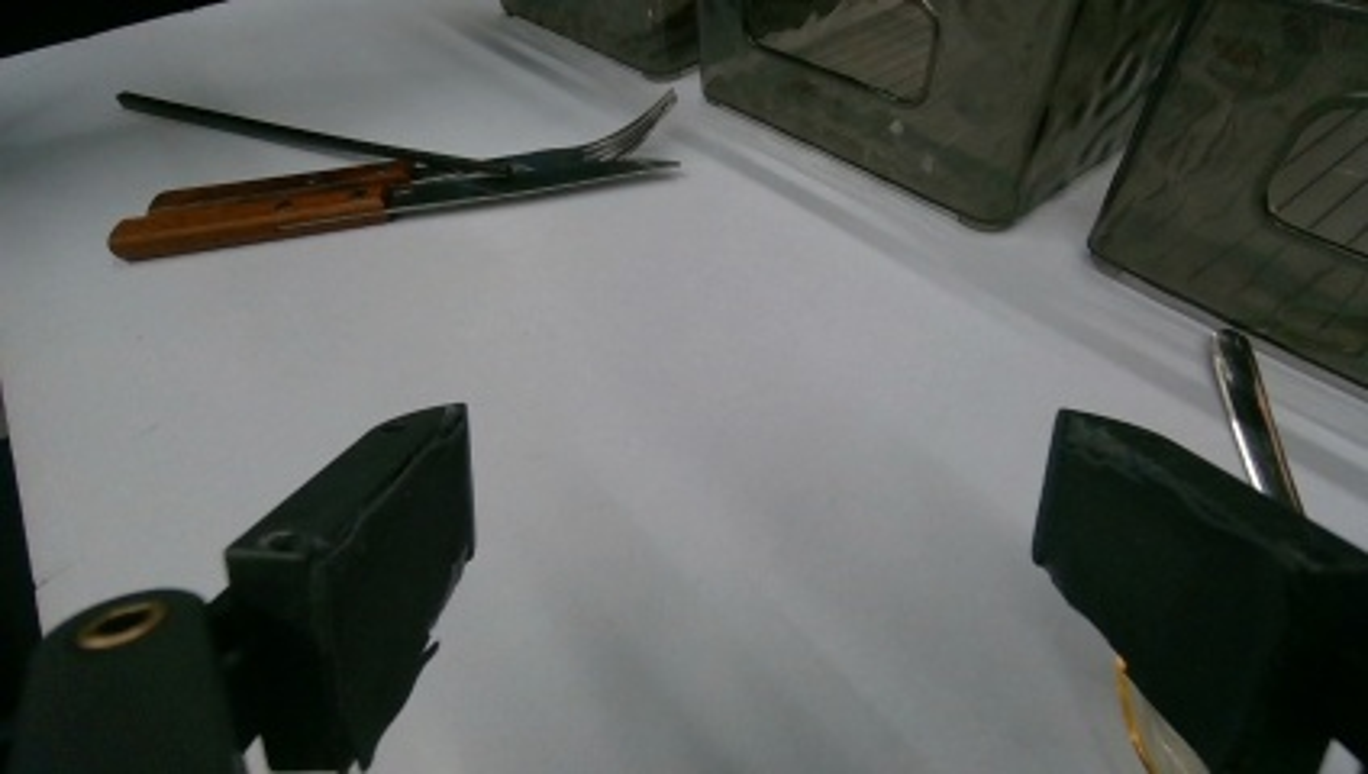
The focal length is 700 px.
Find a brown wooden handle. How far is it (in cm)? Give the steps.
Location: (182, 230)
Endpoints: (109, 241), (381, 199)
Size in pixels = √((381 − 109)² + (241 − 199)²) = 275 px
Physical size ≈ 9.6 cm
Distance from the camera = focal length × physical size ÷ size in pixels = 700 × 9.6 ÷ 275 = 24.4 cm
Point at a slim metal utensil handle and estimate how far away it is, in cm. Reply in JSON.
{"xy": [224, 120], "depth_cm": 32.5}
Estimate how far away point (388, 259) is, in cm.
24.2
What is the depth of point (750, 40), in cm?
26.0
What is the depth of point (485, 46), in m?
0.368
